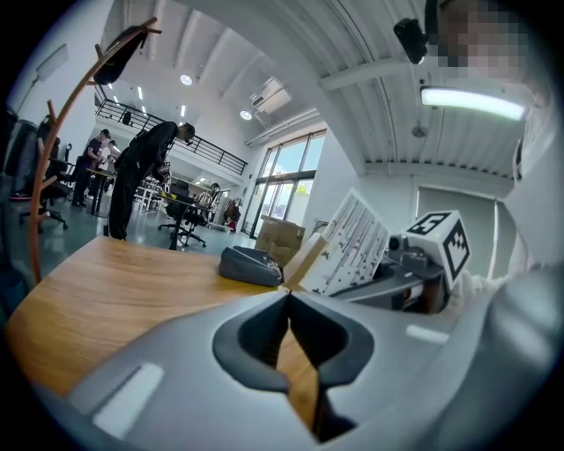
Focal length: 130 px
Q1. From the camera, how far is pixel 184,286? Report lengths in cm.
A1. 37.0 centimetres

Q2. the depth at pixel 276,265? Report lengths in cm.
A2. 82.2 centimetres

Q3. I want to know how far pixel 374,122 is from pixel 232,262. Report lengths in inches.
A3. 96.4 inches

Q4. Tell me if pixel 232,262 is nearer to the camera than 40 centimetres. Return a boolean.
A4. false

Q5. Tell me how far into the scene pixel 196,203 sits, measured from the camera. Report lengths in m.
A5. 1.513 metres

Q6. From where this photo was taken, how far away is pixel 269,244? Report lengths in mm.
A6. 2738 millimetres

